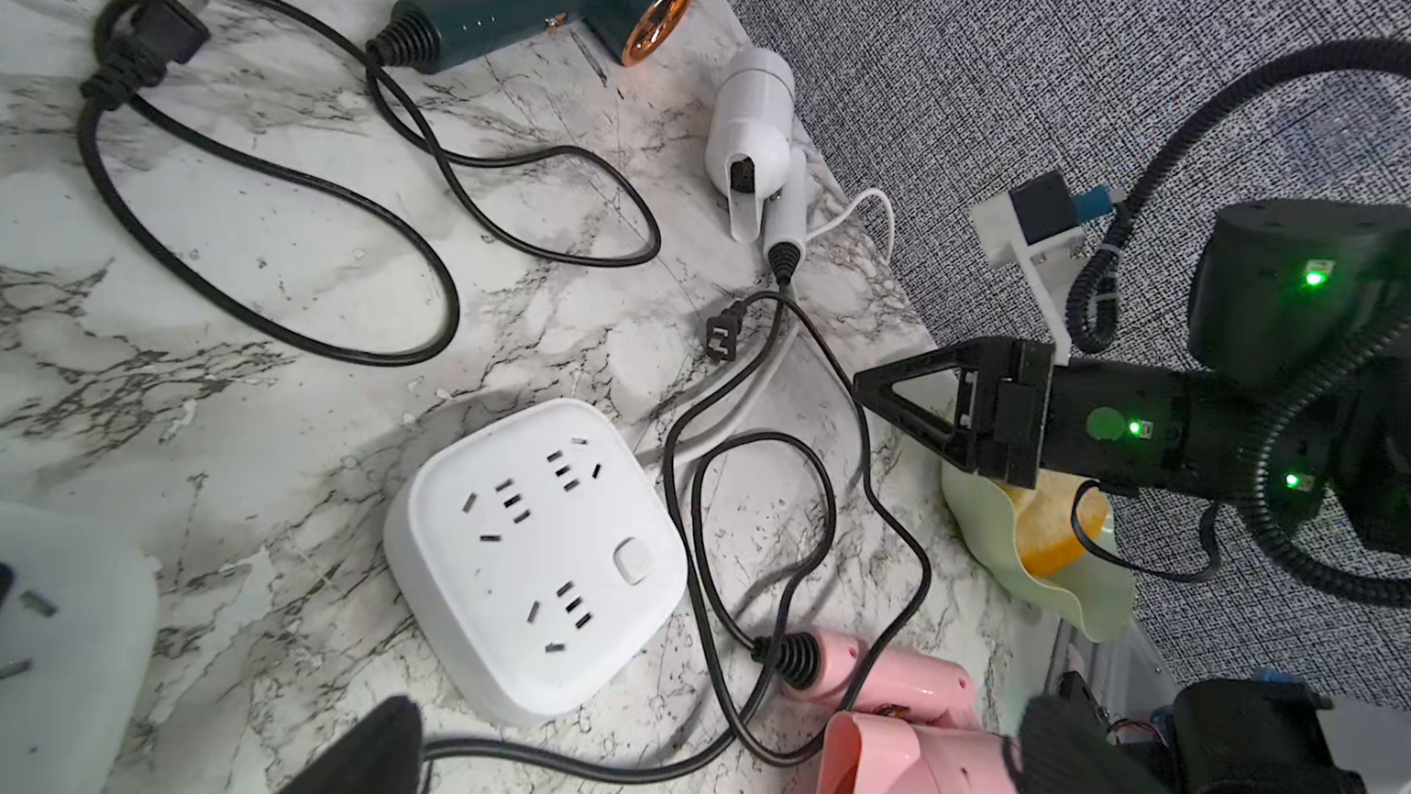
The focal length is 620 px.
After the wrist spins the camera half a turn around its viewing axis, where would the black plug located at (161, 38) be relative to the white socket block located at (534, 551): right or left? Right
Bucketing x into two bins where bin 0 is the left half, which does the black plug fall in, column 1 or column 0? Column 0
